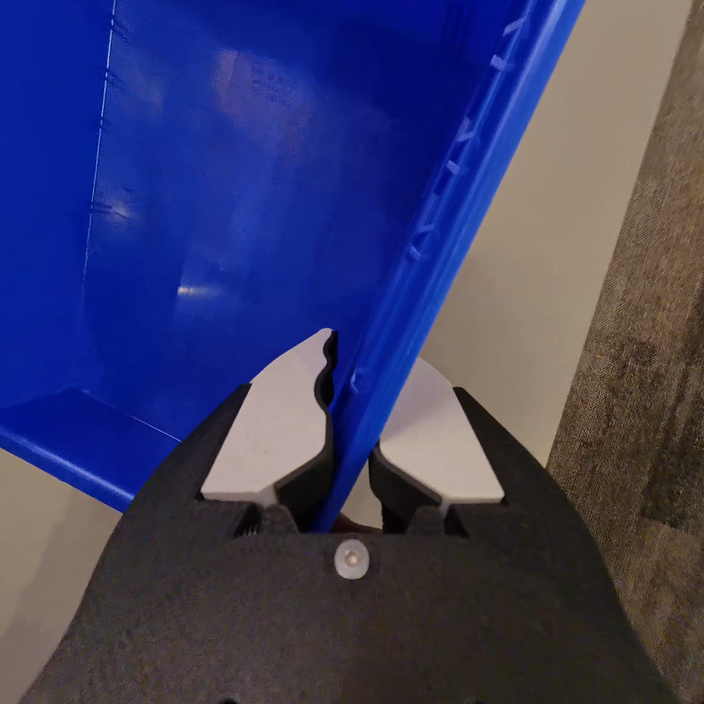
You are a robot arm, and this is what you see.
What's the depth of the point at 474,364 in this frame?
21.7 centimeters.
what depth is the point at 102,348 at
19.0 centimeters.
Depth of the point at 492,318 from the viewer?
21.8 centimeters.
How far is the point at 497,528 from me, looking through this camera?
5.8 centimeters.
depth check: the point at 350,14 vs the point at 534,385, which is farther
The point at 534,385.
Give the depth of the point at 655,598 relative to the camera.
85.7 centimeters.
